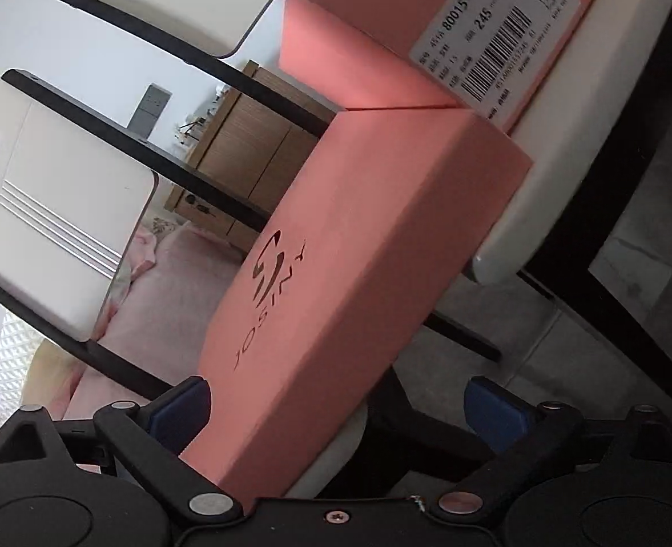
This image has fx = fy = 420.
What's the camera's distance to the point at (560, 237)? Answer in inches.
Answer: 6.9 in
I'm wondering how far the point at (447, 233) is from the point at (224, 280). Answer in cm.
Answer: 90.2 cm
